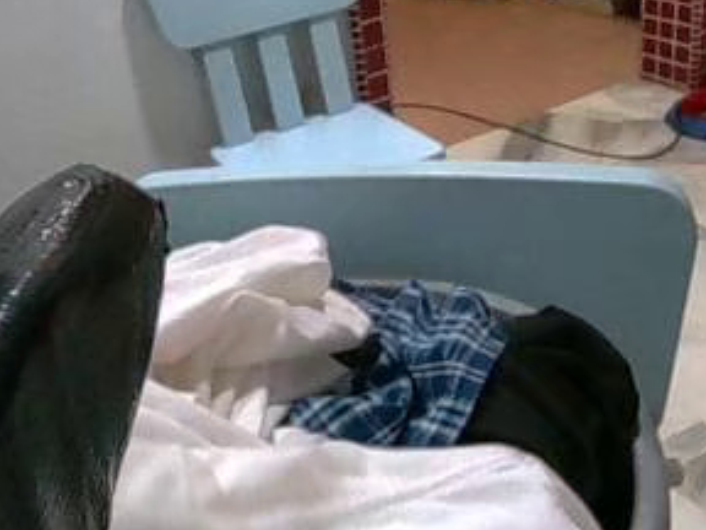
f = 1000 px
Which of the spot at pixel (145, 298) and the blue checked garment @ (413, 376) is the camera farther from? the blue checked garment @ (413, 376)
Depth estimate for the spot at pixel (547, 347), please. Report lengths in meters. 0.457 meters
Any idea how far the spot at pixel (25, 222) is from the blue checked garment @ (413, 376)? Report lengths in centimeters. 34.9 centimeters
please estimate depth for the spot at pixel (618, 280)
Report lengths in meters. 0.577 meters
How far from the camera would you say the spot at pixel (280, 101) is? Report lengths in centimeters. 158.6 centimeters
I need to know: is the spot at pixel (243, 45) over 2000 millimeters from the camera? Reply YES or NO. NO
